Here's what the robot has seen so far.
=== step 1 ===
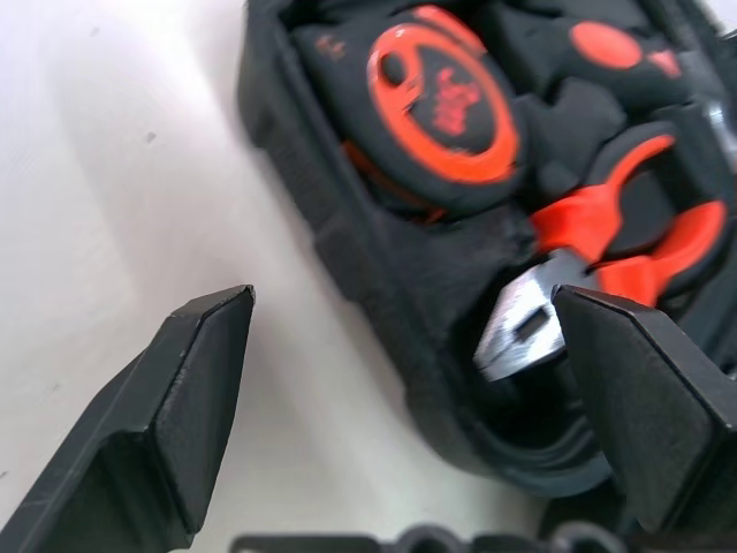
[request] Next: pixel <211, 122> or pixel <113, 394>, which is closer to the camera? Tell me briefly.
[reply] It looks like pixel <113, 394> is nearer.
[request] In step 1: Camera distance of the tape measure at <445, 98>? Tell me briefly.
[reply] Its depth is about 11.5 cm.
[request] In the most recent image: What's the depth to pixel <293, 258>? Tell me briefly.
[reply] Its depth is about 11.9 cm.
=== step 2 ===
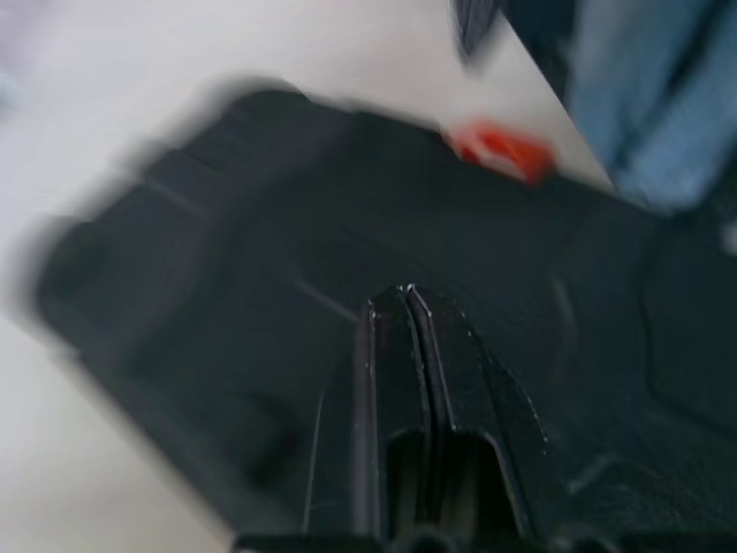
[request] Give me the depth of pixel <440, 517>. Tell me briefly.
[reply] Pixel <440, 517> sits about 6.1 cm away.
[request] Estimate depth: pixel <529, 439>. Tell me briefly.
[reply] The camera is 6.0 cm from pixel <529, 439>.
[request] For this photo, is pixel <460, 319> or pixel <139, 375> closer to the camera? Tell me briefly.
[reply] Pixel <460, 319> is the nearer one.
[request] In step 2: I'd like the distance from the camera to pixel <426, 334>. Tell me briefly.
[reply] It's 7.1 cm away.
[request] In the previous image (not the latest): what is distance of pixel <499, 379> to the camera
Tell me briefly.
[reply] Somewhere near 10.8 cm.
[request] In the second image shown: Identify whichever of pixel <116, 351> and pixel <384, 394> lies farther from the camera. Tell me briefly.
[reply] It would be pixel <116, 351>.
